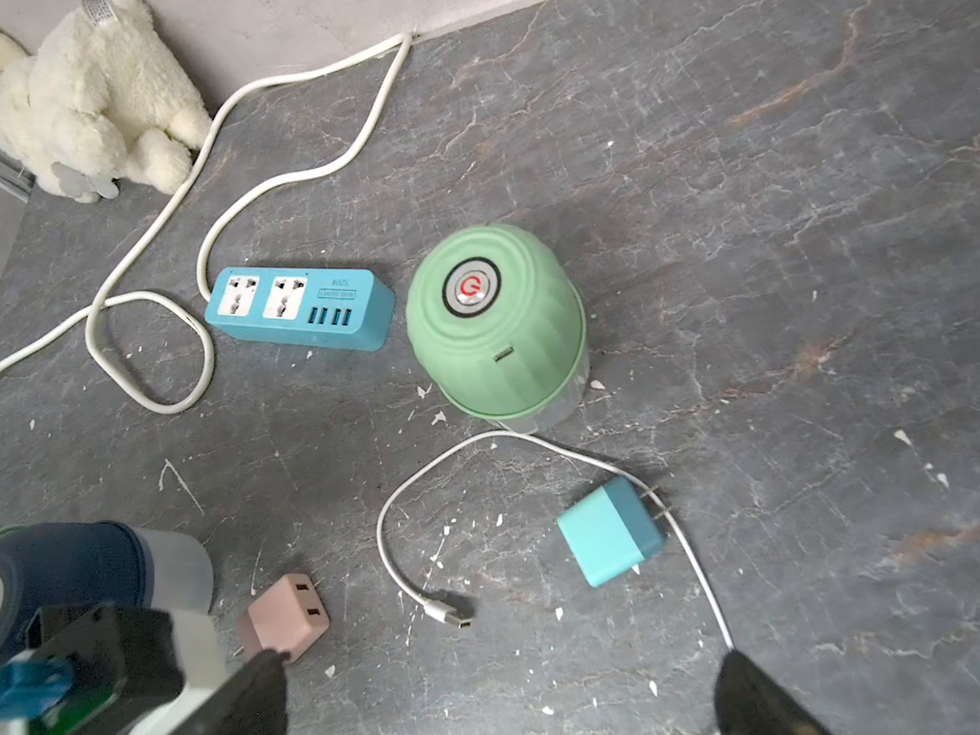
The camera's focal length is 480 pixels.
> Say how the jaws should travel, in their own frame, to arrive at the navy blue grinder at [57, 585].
left 26.2cm, then down 12.6cm, then forward 13.8cm
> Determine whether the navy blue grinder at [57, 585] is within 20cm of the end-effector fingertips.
no
